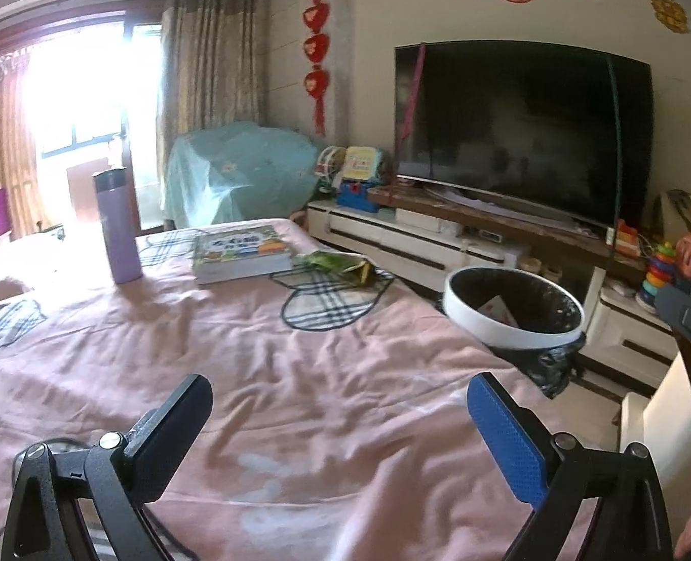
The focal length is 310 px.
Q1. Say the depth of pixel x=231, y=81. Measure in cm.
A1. Close to 205.5 cm.

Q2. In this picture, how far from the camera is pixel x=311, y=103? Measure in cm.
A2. Close to 188.3 cm.

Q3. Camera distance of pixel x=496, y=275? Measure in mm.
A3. Looks like 448 mm.

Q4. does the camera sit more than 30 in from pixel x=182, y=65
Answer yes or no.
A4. yes

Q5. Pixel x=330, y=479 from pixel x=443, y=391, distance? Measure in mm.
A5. I'd say 129 mm.

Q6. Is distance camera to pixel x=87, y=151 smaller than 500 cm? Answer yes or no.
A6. yes

